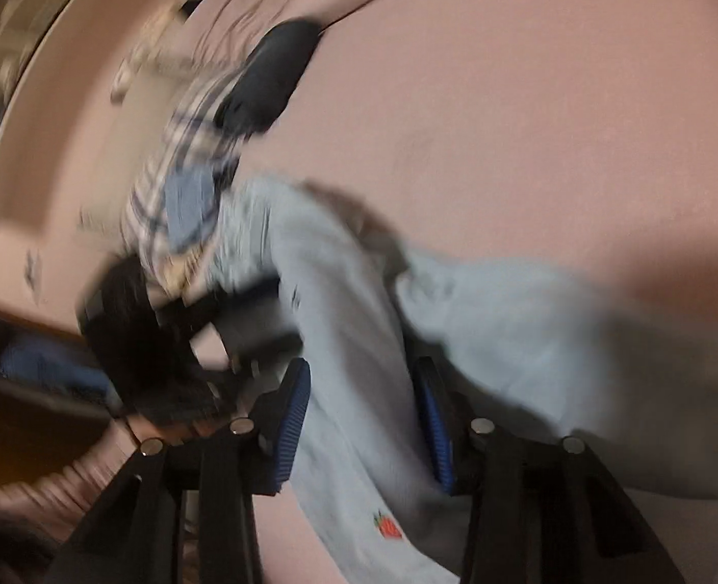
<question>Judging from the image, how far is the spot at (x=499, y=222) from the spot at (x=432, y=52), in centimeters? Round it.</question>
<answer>That's roughly 14 cm.</answer>
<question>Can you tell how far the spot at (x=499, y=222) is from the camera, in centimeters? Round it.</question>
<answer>Estimated at 12 cm.</answer>
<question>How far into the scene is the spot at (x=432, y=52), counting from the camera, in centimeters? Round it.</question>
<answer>The camera is 16 cm from the spot at (x=432, y=52).</answer>
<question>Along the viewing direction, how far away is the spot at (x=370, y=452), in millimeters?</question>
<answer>Somewhere near 96 mm.</answer>
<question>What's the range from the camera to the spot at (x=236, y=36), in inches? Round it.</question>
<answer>Looks like 23 in.</answer>
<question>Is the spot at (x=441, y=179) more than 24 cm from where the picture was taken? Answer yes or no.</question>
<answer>no</answer>
